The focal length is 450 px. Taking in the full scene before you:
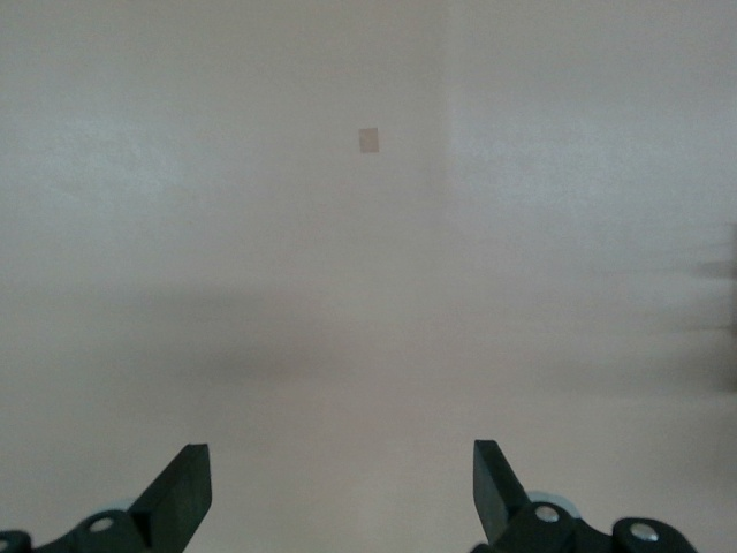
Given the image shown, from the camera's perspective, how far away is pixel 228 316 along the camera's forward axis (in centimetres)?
59.4

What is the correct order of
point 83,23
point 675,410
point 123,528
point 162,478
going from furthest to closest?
point 675,410, point 83,23, point 162,478, point 123,528

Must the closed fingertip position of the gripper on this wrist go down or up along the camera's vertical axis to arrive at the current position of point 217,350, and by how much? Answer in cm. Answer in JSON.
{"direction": "down", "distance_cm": 3.1}

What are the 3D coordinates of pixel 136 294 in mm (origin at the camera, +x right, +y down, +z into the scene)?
(-315, 17, 594)

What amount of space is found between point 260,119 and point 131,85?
0.170m

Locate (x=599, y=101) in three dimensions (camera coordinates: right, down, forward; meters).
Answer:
(0.284, -0.224, 0.552)

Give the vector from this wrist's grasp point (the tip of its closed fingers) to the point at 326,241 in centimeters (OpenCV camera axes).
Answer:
(-4.9, -11.4, 41.6)

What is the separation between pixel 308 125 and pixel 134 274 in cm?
30.3

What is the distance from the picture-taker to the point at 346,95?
0.559 metres

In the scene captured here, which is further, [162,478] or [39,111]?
[39,111]

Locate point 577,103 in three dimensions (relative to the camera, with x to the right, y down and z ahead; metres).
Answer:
(0.256, -0.223, 0.553)

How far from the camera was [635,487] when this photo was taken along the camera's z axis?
0.609 metres

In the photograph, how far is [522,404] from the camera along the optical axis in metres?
0.599

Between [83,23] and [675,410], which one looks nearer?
[83,23]

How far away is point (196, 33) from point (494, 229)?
1.475 feet

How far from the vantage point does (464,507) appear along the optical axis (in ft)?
2.028

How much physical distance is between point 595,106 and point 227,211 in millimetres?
485

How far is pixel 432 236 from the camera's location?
577mm

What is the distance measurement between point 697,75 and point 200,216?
0.647 meters

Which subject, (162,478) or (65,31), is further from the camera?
(65,31)

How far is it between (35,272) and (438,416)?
1.888 ft

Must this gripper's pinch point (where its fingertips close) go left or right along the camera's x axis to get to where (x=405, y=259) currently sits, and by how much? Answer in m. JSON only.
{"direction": "right", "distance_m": 0.054}

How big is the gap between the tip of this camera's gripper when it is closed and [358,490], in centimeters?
50.9

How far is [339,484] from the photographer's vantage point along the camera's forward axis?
0.619 meters

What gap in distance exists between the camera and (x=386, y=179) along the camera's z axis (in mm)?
570

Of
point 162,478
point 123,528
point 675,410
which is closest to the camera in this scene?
point 123,528

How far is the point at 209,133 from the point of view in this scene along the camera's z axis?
0.567m
